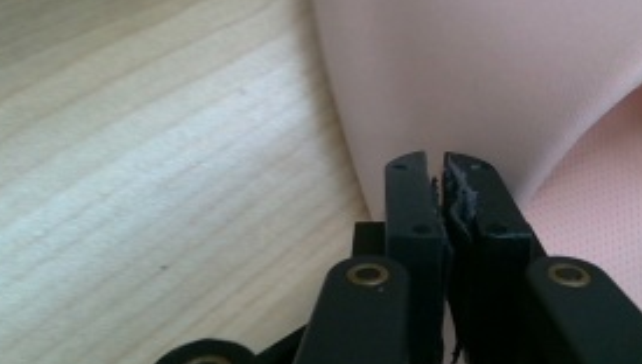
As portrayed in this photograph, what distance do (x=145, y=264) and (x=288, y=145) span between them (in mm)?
46

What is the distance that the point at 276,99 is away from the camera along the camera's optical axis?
14.1cm

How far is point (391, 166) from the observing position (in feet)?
0.312

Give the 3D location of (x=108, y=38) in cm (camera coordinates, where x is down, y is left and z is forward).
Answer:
(-3.6, 5.3, 13.6)

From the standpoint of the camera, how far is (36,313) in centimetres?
11.7

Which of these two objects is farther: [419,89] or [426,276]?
[419,89]

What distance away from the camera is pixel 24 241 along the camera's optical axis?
12.0cm

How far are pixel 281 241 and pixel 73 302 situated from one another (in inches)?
1.88

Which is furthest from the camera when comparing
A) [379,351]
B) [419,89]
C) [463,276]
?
[419,89]

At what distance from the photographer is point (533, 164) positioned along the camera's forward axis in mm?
86

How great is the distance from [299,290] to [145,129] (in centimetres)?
5.5

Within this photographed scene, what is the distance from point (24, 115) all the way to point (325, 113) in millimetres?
72

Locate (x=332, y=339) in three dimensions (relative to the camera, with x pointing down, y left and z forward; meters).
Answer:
(0.019, -0.002, 0.061)

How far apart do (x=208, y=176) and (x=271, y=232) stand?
21 millimetres

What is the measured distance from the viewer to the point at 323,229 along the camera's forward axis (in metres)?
0.135

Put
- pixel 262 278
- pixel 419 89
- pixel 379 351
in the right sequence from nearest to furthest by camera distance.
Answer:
1. pixel 379 351
2. pixel 419 89
3. pixel 262 278

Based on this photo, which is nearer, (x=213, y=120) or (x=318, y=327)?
(x=318, y=327)

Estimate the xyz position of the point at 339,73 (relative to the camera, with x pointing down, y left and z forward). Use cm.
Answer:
(-3.0, -0.5, 14.0)

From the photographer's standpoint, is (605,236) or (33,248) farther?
(605,236)

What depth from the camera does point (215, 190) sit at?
13.2 cm

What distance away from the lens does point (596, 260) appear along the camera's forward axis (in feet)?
0.473

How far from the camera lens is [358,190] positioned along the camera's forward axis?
140mm

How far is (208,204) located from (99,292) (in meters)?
0.031
